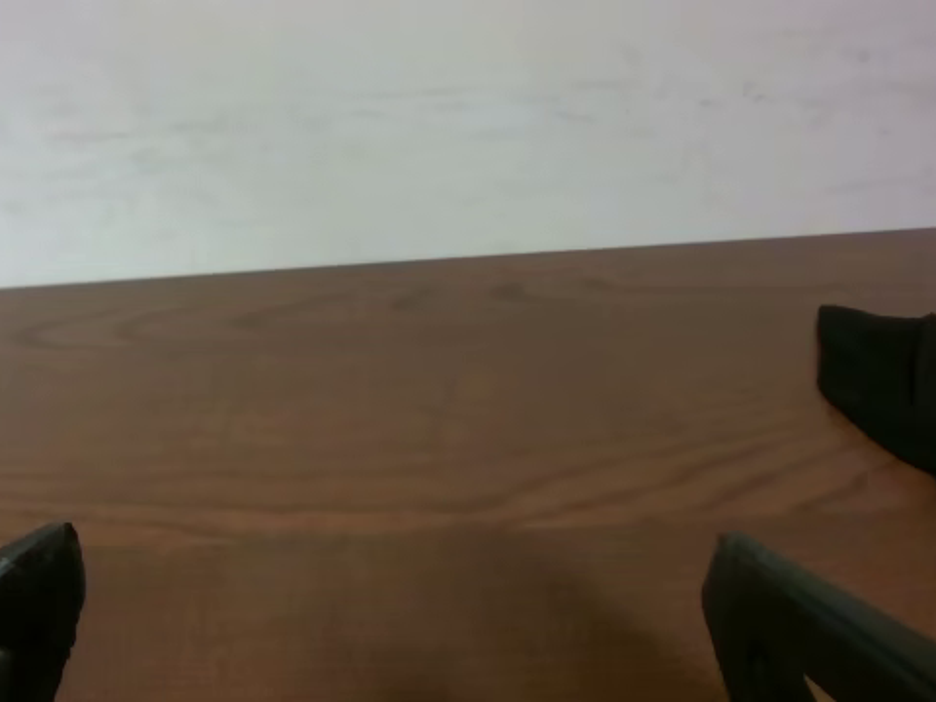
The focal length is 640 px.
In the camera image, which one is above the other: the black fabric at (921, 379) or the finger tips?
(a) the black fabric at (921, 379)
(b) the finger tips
a
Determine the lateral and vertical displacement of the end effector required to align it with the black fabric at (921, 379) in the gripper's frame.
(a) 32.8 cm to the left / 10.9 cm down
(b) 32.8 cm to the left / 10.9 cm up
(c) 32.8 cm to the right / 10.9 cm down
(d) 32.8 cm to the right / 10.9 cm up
c
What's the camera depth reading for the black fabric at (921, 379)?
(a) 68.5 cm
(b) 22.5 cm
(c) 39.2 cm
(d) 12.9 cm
c
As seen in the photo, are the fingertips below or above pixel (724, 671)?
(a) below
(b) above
b
